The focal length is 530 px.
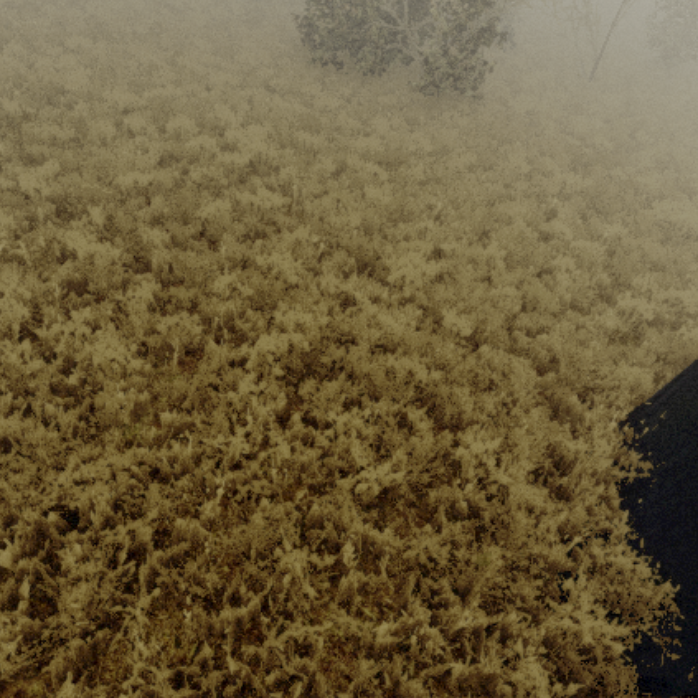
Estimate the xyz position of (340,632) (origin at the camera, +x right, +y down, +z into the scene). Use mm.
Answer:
(-78, 2251, 4458)

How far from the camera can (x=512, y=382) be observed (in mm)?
6584

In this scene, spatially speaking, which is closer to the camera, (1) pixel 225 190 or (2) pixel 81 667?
(2) pixel 81 667

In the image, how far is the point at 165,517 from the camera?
15.0 feet

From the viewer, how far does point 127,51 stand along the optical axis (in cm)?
1351

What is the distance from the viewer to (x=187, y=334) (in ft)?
20.8

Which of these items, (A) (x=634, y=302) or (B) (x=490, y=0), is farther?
(B) (x=490, y=0)

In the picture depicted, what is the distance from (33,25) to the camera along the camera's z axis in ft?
45.8

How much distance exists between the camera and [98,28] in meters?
15.1

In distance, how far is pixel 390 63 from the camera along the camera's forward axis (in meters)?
16.0

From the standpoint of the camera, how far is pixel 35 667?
3901 mm

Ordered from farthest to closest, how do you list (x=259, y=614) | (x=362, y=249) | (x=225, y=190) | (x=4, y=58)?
(x=4, y=58) → (x=225, y=190) → (x=362, y=249) → (x=259, y=614)

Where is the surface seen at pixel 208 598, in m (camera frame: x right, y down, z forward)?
(-1.12, 1.94, 4.33)

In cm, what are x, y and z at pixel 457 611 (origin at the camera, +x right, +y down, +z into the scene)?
(84, 203, 437)

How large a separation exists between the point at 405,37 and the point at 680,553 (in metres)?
15.2

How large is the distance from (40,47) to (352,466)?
14685 millimetres

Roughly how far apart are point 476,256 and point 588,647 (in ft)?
18.3

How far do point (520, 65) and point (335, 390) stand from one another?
65.3ft

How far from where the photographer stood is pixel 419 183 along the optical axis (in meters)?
10.7

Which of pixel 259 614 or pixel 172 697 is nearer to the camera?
pixel 172 697

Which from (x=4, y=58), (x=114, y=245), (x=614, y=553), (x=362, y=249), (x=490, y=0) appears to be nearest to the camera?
(x=614, y=553)

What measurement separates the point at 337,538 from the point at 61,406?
9.54 feet

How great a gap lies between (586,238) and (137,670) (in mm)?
10069
